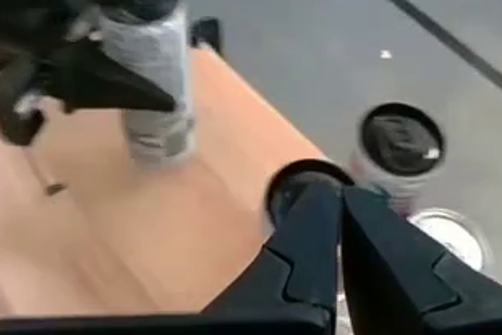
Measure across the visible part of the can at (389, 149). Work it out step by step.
Real span ≈ 5.0 cm
Endpoints: (358, 131), (431, 174)
Span in the image = √((431 - 358)² + (174 - 131)²) = 85 px
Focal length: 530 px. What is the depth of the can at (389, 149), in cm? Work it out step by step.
Depth = focal length · real span / span in the image = 530 · 5.0 / 85 = 31.2 cm
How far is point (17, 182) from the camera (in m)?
0.598
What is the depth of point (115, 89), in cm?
34.3
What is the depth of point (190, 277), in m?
0.406
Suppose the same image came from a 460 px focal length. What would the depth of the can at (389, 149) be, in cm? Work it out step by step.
Depth = focal length · real span / span in the image = 460 · 5.0 / 85 = 27.1 cm
